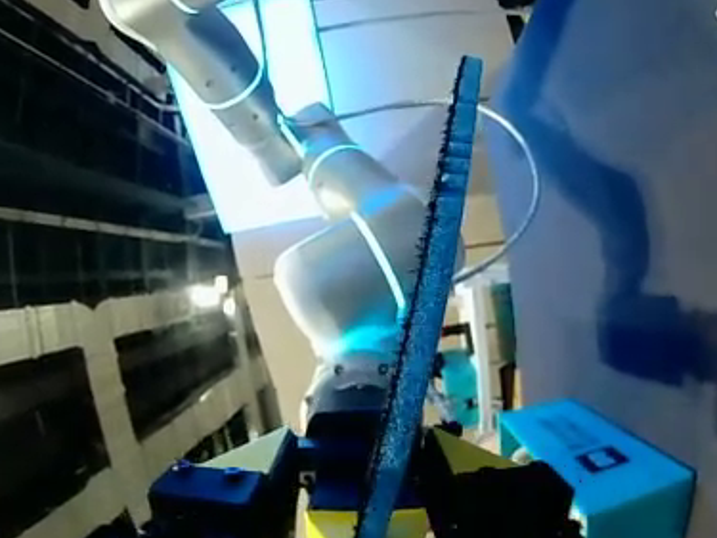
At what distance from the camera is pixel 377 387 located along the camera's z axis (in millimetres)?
258

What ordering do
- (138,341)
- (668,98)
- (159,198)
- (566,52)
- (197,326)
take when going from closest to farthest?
(668,98)
(566,52)
(138,341)
(159,198)
(197,326)

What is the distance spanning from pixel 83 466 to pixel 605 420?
4515mm

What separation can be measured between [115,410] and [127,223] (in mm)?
2226

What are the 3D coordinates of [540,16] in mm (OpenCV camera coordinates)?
(284, -399, 499)

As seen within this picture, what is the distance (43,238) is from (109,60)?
246.2 centimetres

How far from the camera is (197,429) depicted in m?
4.964

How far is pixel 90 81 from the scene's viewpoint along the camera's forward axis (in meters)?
3.746

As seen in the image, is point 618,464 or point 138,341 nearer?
point 618,464

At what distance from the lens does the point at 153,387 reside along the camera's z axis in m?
4.403

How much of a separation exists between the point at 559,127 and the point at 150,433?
16.652 feet

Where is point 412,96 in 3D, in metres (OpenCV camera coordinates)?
(0.297, -0.962, 2.103)

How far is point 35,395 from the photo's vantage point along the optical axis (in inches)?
109.84

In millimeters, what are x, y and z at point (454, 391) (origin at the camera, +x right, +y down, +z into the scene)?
(450, 576, 1809)

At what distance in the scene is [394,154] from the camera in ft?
7.086

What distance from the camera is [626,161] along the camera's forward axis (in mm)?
387

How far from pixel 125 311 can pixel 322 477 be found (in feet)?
15.943

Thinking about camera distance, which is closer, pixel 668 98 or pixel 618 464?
pixel 668 98

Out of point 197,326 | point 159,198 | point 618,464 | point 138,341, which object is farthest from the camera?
point 197,326

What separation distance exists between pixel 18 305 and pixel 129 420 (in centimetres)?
186.4

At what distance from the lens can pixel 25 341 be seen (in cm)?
281.4

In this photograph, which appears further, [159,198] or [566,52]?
[159,198]

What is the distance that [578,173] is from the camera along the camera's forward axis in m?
0.519
